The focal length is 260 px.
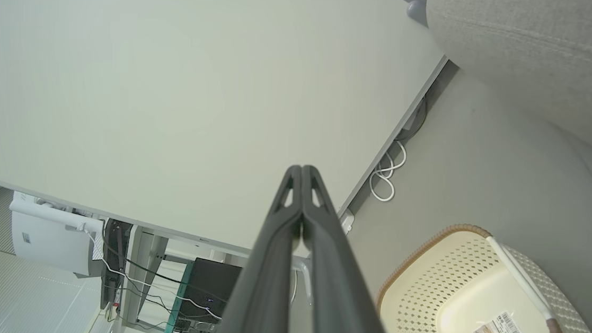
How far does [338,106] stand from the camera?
29.34 inches

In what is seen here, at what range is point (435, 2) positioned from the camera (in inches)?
13.32

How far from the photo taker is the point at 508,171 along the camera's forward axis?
0.504 metres

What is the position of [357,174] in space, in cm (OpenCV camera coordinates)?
(21.0, 2.8, 88.2)

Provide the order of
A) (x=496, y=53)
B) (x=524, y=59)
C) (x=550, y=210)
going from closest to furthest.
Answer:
(x=524, y=59) → (x=496, y=53) → (x=550, y=210)

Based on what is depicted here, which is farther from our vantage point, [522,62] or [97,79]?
[97,79]

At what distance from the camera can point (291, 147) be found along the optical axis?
809mm

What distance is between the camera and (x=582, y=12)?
5.95 inches

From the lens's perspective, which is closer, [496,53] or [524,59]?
[524,59]

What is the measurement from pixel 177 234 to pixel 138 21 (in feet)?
2.315

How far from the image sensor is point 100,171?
81.8 cm

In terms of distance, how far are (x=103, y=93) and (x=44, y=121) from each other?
0.212 meters

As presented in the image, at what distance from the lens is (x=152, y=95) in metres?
0.699

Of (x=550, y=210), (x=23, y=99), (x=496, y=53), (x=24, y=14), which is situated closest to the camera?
(x=496, y=53)

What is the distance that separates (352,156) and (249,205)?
399 mm

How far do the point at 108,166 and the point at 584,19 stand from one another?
40.40 inches

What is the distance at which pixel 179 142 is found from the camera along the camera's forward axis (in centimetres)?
77.9

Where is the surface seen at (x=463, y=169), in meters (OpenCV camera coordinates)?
(0.406, 0.009, 0.608)

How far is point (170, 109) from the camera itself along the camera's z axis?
72.3 centimetres

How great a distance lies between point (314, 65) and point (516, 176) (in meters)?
0.522

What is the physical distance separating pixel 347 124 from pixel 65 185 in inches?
36.68

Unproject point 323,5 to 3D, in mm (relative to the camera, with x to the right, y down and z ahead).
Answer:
(65, -389, 604)

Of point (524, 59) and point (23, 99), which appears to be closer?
point (524, 59)
